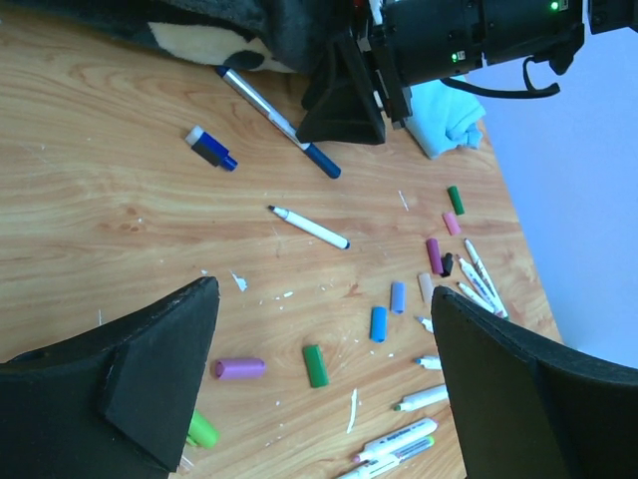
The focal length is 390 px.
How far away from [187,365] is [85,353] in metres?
0.05

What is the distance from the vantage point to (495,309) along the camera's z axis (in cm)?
52.2

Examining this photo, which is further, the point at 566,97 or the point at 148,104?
the point at 566,97

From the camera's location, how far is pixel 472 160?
25.91 inches

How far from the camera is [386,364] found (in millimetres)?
354

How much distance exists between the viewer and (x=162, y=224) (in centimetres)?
25.0

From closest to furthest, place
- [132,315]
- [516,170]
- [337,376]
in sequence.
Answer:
[132,315] → [337,376] → [516,170]

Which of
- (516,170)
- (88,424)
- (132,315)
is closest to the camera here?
(88,424)

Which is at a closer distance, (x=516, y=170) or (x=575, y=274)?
(x=575, y=274)

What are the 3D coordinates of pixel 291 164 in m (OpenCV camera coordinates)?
(-0.030, -0.071, 0.350)

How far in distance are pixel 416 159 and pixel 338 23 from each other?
0.30 metres

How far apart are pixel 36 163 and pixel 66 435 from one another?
20.1cm

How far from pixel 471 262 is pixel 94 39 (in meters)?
0.48

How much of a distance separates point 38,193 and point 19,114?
47mm

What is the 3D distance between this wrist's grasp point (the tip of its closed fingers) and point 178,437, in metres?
0.07

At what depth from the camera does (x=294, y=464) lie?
260 millimetres

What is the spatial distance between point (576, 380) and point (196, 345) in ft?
0.35

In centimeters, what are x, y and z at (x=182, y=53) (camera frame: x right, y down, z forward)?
(-10.3, -13.7, 27.8)

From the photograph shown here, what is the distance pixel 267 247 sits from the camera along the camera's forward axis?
0.993ft

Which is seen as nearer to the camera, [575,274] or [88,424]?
[88,424]

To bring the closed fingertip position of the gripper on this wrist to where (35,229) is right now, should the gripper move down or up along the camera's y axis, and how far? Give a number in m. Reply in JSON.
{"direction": "up", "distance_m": 0.026}

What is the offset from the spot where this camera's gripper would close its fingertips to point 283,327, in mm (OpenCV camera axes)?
(-30, 44, 140)

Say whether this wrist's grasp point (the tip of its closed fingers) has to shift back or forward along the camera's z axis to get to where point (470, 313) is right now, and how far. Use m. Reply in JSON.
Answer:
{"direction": "back", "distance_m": 0.039}

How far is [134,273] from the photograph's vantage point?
22.9 centimetres

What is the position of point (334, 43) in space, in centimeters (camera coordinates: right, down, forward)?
(0.6, -12.5, 24.4)

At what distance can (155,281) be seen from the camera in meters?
0.23

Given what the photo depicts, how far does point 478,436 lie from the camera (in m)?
0.10
